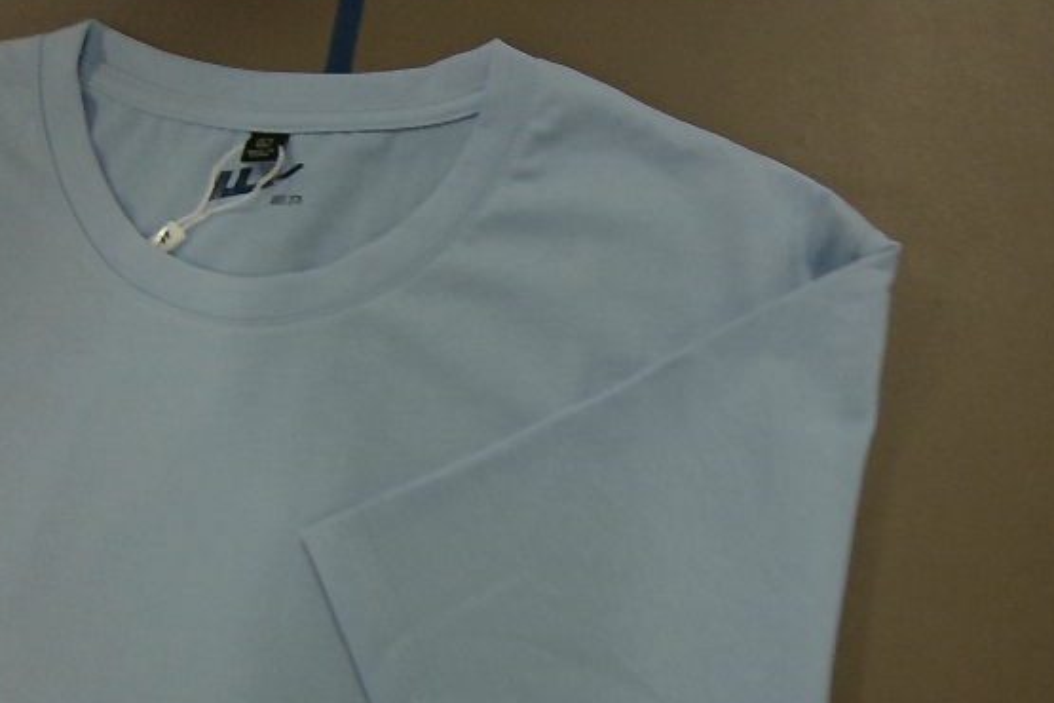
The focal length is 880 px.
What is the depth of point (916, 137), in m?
0.311
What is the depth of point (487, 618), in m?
0.296
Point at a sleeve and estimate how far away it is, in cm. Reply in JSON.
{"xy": [589, 614], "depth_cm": 29.3}
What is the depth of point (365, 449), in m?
0.311
